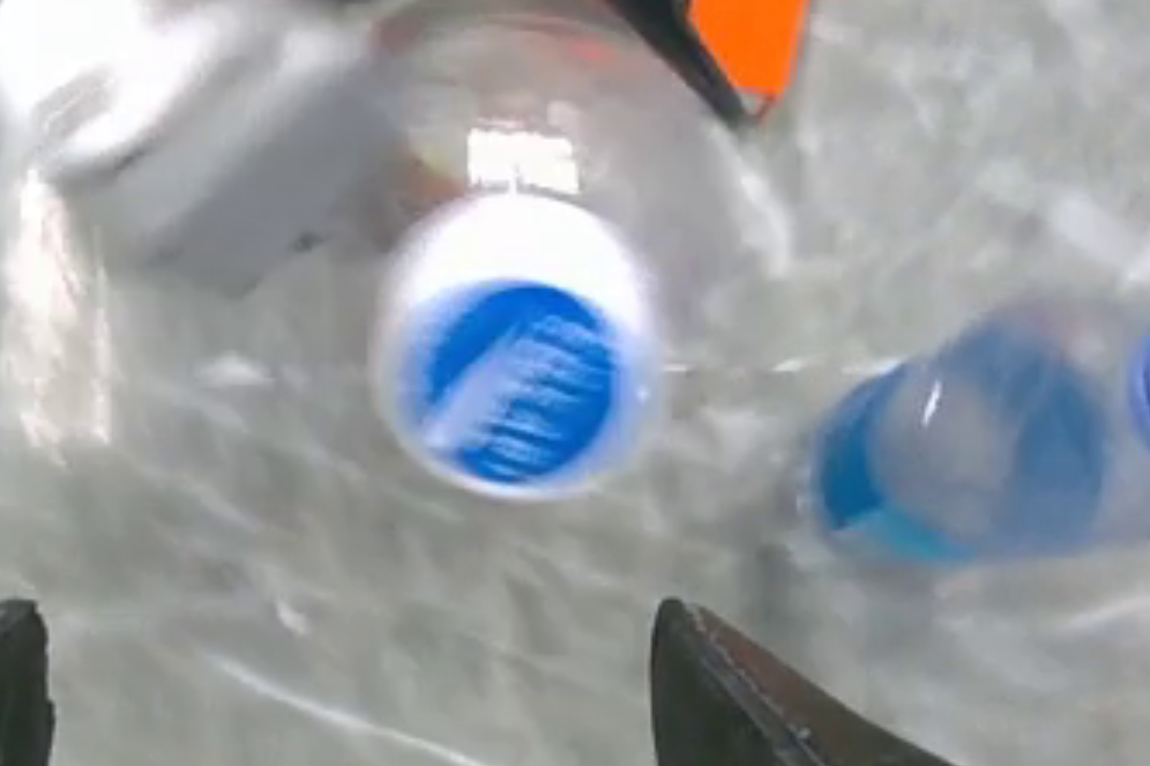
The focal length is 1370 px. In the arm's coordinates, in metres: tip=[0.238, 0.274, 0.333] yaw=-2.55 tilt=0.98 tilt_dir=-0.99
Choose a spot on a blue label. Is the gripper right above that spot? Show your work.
Blue label: pixel (517, 379)
Where the gripper would land: (368, 620)
Offset right in the image ≈ 0.024 m
Offset up in the image ≈ 0.038 m
Image right, in the arm's axes = (cos(yaw), sin(yaw)) = (cos(-2.55), sin(-2.55)) = (-0.830, -0.558)
Image up, in the arm's axes = (-sin(yaw), cos(yaw)) = (0.558, -0.830)
Move = offset right × image right + offset up × image up = 0.024 × (-0.830, -0.558) + 0.038 × (0.558, -0.830) = (0.001, -0.045) m
New position = tip + move = (0.238, 0.274) + (0.001, -0.045) = (0.239, 0.229) m
Distance to move = √(0.001² + (-0.045)²) = 0.045 m
Lined up (within 0.02 m)? 0.045 ≥ 0.02, so no
